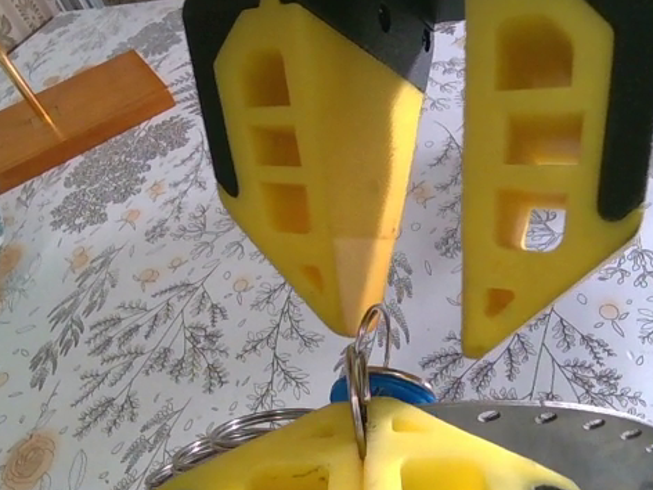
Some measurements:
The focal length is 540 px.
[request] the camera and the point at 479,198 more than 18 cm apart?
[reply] Nope
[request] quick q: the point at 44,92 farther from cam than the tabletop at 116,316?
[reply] Yep
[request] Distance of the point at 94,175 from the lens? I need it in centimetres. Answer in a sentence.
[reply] The estimated depth of the point at 94,175 from the camera is 44.9 cm.
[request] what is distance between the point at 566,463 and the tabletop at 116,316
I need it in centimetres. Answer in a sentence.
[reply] The real-world distance between the point at 566,463 and the tabletop at 116,316 is approximately 28.6 cm.
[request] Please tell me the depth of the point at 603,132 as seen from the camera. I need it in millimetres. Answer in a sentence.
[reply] Measured from the camera, the point at 603,132 is 71 mm away.
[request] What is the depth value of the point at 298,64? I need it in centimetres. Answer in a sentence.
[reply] From where the picture was taken, the point at 298,64 is about 9.0 cm away.
